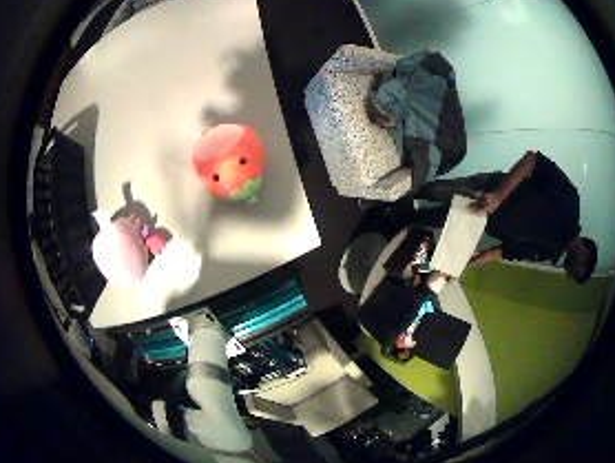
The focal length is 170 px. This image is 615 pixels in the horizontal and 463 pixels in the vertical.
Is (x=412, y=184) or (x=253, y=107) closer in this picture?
(x=253, y=107)

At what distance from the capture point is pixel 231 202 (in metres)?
0.309

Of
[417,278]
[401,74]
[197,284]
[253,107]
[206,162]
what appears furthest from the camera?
[417,278]

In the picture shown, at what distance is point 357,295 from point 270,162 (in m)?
1.631

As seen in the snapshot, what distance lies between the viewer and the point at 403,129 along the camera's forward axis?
77.0 centimetres

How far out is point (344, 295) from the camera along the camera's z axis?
5.078 feet

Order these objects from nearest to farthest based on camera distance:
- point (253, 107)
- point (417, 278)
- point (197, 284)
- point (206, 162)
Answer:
1. point (206, 162)
2. point (253, 107)
3. point (197, 284)
4. point (417, 278)

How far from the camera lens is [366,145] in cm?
74.9

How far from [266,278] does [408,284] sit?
0.900 metres

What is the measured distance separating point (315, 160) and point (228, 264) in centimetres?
99.8

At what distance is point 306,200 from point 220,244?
20.4cm

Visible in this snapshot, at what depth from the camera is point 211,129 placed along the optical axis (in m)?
0.200

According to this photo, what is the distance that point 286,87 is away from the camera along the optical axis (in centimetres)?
89.8

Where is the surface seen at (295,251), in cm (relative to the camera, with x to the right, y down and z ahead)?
(-2.8, 4.6, 38.7)

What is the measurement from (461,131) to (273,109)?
1.110 m

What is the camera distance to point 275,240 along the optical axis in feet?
1.189

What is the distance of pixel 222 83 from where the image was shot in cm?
23.0

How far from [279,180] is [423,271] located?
43.35 inches

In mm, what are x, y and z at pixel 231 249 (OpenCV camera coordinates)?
(-155, 40, 330)

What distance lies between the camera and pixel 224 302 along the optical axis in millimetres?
395

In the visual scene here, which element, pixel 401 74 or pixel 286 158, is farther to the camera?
pixel 401 74

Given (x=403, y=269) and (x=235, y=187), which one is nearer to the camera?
(x=235, y=187)

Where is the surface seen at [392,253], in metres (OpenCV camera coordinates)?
(0.516, 0.154, 0.952)
